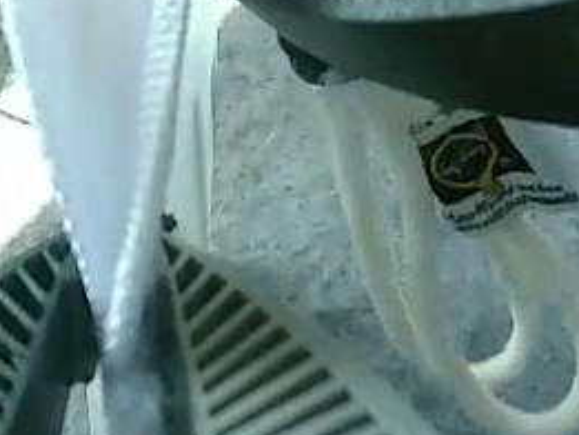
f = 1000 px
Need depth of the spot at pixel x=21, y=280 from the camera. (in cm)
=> 11.7 centimeters
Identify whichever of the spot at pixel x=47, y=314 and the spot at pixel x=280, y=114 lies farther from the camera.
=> the spot at pixel x=280, y=114
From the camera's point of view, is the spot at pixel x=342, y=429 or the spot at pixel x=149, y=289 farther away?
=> the spot at pixel x=149, y=289
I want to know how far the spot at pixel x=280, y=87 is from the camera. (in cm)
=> 34.6 centimeters
